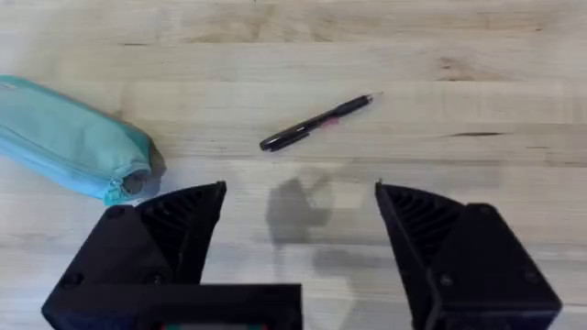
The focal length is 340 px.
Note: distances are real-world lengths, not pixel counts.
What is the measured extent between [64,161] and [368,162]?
0.297 meters

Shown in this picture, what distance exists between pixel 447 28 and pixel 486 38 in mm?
43

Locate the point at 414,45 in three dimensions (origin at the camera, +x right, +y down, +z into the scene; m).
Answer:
(0.129, -0.127, 0.372)

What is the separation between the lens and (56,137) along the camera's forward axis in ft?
1.053

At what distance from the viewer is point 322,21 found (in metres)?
0.383

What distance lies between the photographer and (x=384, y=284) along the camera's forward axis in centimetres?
35.5

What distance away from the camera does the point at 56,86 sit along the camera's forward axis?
1.334 feet

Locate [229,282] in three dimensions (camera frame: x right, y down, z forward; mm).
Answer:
(-75, 136, 370)

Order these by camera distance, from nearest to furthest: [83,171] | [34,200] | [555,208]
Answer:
[83,171], [555,208], [34,200]

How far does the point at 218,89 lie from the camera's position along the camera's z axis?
388 millimetres

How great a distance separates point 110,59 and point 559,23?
0.509m

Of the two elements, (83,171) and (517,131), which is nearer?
(83,171)

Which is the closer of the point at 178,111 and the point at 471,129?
the point at 471,129

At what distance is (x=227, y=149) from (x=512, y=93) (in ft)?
1.034

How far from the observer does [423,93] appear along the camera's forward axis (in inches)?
14.45

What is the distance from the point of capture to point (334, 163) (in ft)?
1.213

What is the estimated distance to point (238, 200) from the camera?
376 millimetres
